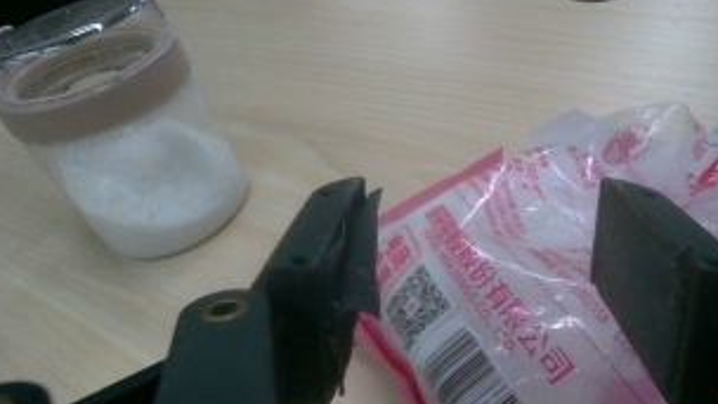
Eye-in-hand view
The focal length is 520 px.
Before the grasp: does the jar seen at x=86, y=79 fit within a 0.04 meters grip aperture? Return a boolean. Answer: false
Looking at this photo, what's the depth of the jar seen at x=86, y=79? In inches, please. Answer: Depth: 9 inches.
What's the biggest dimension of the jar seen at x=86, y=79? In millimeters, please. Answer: 124 millimeters, roughly.
